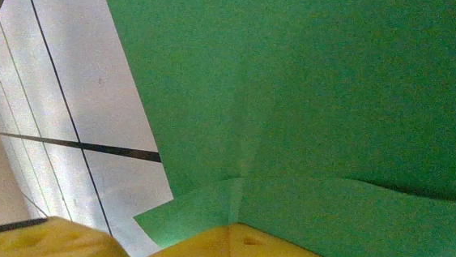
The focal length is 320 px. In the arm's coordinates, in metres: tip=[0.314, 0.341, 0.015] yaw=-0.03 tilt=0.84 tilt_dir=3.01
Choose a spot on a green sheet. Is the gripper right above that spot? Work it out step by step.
Green sheet: pixel (295, 53)
Going straight down, the gripper lands at: (234, 239)
Offset right in the picture ~ 0.018 m
Offset up in the picture ~ 0.057 m
Picture right, in the arm's axes = (cos(yaw), sin(yaw)) = (cos(-0.03), sin(-0.03)) = (1.000, -0.030)
Picture up, in the arm's axes = (-sin(yaw), cos(yaw)) = (0.030, 1.000)
Move = offset right * picture right + offset up * picture up = 0.018 * (1.000, -0.030) + 0.057 * (0.030, 1.000) = (0.020, 0.056) m
Goal = tip + move = (0.314, 0.341) + (0.020, 0.056) = (0.334, 0.397) m
Distance to move = sqrt(0.020**2 + 0.056**2) = 0.059 m
Lined up (within 0.02 m)? 0.059 >= 0.02, so no
